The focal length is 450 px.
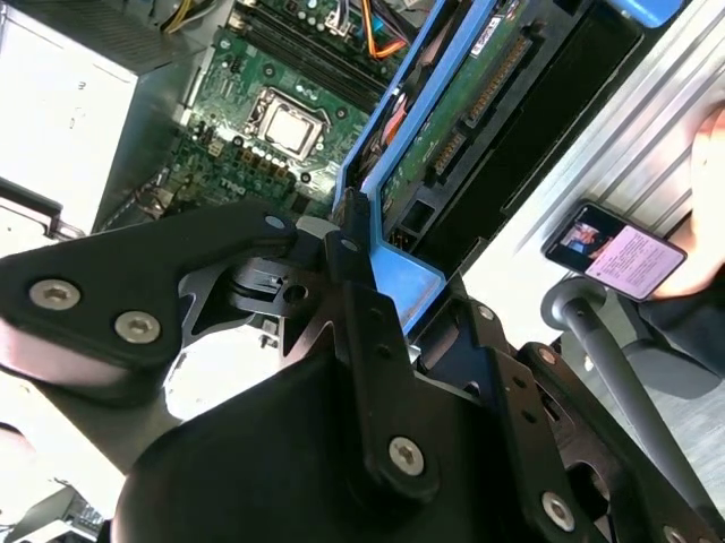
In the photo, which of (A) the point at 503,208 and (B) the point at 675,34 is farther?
(B) the point at 675,34

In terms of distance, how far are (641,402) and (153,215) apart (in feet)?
1.81

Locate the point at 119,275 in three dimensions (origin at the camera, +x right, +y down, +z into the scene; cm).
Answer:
(-4.0, 0.1, 7.4)

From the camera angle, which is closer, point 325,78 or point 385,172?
point 385,172

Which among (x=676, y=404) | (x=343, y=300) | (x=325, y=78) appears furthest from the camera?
(x=676, y=404)

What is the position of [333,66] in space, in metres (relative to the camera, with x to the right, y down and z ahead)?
(-0.025, -0.181, 0.398)

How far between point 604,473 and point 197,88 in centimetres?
43.5

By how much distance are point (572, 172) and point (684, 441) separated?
7.177ft

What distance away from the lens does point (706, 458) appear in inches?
82.68

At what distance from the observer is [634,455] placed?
94 mm

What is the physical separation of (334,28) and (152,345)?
36.6 cm

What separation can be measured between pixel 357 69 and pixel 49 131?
0.24 metres

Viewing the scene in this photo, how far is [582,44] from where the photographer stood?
0.11 m

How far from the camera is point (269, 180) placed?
1.511 ft

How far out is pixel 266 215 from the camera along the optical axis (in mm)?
109

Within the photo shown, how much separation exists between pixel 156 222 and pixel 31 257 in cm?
2.4

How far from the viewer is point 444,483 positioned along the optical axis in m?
0.07

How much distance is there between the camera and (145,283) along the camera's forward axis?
0.07 m

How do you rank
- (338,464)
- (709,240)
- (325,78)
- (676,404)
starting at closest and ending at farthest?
(338,464) < (325,78) < (709,240) < (676,404)

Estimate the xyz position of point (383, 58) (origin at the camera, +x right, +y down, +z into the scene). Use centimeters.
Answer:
(1.9, -18.3, 38.8)

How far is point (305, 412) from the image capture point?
0.233ft

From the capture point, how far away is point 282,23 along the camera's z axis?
1.250 ft

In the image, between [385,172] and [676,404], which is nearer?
[385,172]
